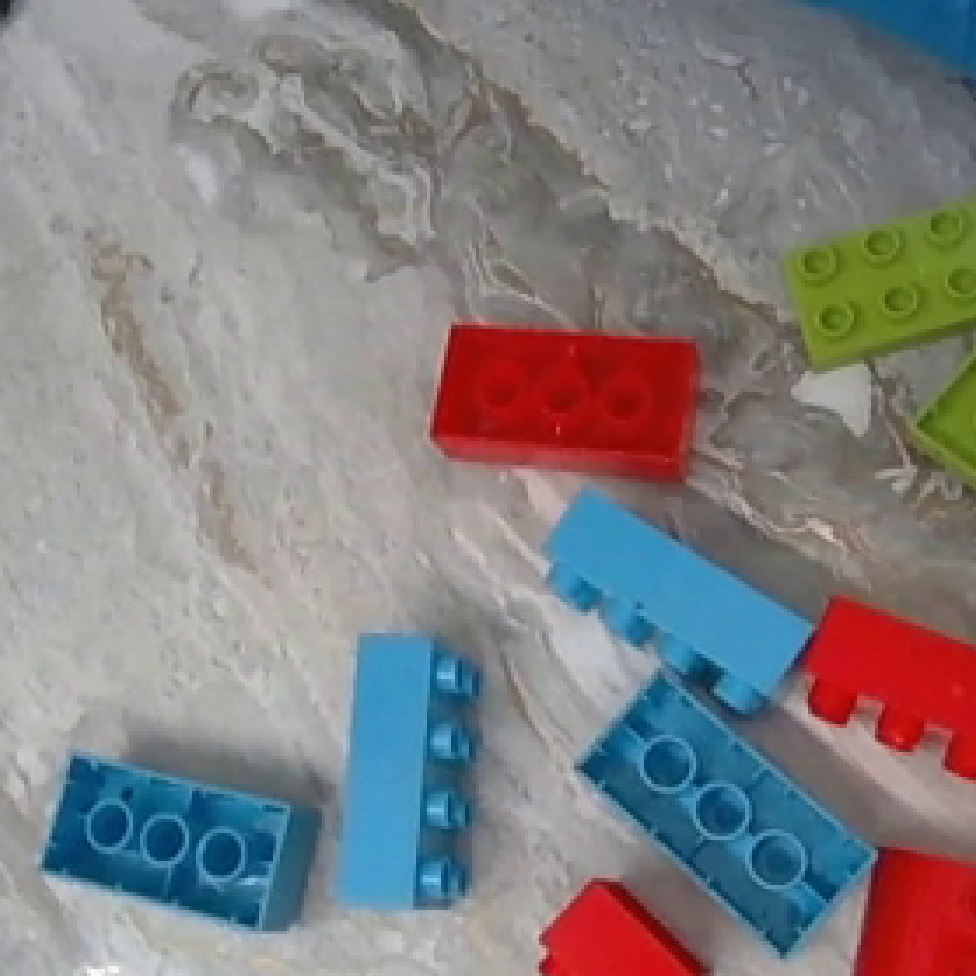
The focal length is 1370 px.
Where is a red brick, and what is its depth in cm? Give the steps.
Pixel: (564, 397)
Opposite edges: (440, 391), (695, 412)
Span in the image = sqrt((695 - 440)**2 + (412 - 391)**2) = 256 px
True span ~ 6.5 cm
Depth = focal length * true span / span in the image = 1370 * 6.5 / 256 = 34.8 cm
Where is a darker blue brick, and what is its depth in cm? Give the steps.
Pixel: (180, 837)
Opposite edges: (53, 811), (308, 875)
Span in the image = sqrt((308 - 53)**2 + (875 - 811)**2) = 263 px
True span ~ 6.9 cm
Depth = focal length * true span / span in the image = 1370 * 6.9 / 263 = 35.9 cm
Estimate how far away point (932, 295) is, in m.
0.339
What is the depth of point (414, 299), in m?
0.386
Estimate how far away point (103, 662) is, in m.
0.382
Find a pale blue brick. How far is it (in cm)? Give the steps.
Pixel: (411, 771)
Opposite edges: (400, 907), (421, 639)
Span in the image = sqrt((421 - 400)**2 + (907 - 639)**2) = 269 px
True span ~ 6.2 cm
Depth = focal length * true span / span in the image = 1370 * 6.2 / 269 = 31.6 cm
